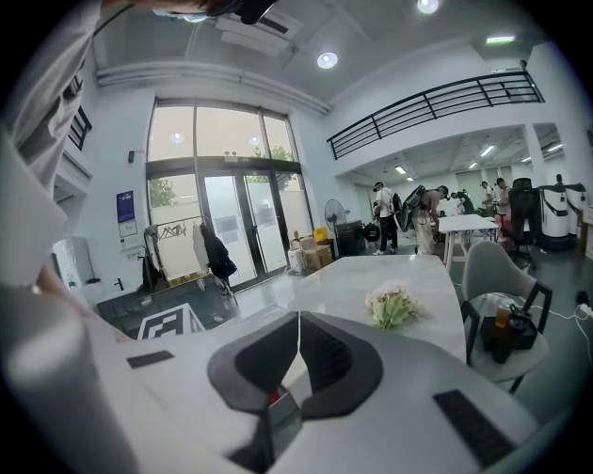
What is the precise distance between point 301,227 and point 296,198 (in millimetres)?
762

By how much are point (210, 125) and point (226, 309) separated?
12.111 ft

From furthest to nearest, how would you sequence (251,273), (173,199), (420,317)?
(251,273) > (173,199) > (420,317)

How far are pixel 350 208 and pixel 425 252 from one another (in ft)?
9.98

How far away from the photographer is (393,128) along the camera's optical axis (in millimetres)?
2676

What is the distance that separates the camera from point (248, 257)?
9.261 feet

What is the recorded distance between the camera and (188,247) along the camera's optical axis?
2.04 meters

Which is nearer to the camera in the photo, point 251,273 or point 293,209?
point 251,273

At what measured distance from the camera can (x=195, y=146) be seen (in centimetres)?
218.7

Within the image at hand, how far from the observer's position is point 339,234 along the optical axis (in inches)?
144.20

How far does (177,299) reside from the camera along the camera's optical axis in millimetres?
1436

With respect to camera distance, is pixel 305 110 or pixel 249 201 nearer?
pixel 249 201

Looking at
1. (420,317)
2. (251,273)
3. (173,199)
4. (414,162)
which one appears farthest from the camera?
(414,162)

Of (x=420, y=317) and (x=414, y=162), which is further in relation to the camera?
(x=414, y=162)

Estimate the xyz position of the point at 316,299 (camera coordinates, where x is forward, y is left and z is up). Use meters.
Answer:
(0.530, -0.080, -0.247)

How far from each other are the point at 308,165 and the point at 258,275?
3.05m

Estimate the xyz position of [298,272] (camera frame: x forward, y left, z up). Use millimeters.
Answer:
(2875, -48, -729)

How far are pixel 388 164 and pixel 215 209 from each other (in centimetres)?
487.7

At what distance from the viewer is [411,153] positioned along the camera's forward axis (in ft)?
9.37

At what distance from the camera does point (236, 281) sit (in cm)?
264.6

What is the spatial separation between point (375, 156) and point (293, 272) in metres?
3.58

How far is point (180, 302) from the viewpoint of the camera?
4.750 ft

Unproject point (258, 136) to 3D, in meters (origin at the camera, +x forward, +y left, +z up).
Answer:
(3.084, 0.952, 2.497)
